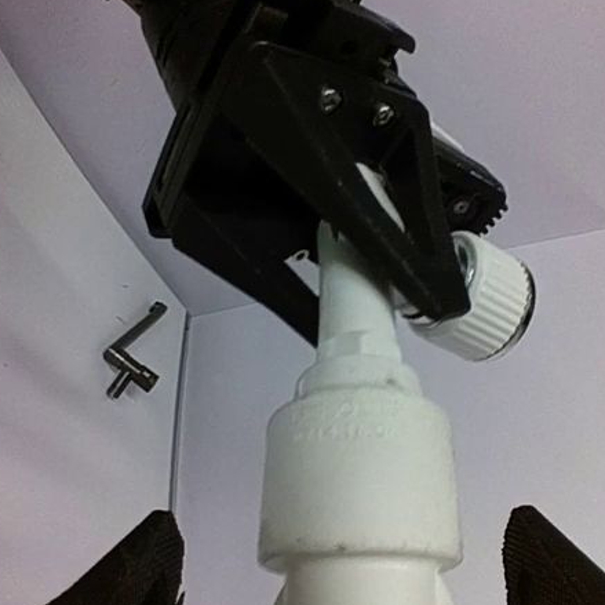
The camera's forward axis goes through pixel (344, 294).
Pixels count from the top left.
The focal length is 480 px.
Taking the camera as the origin, where is the white tubular fitting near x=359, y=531? Express it as x, y, z in centimeters along x forward, y left, z up.
Answer:
(6.5, -0.2, -3.6)
Please provide the x, y, z coordinates, in centimeters, of the ribbed round knob in a frame centered at the closed fingertips of the gripper and aligned with the camera (x forward, y left, z up).
Answer:
(4.2, -4.1, 4.1)
